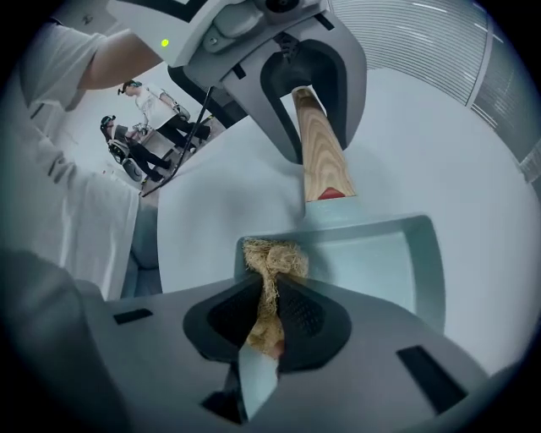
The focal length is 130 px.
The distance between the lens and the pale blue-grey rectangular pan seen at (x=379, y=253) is 9.0 centimeters.
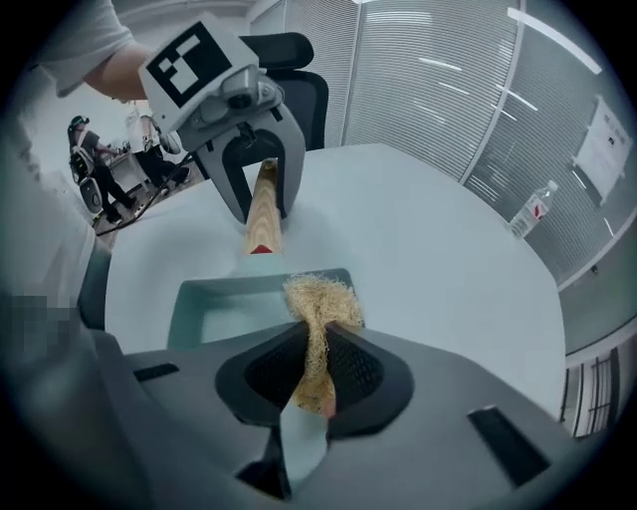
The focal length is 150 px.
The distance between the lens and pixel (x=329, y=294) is 11.6 centimeters.
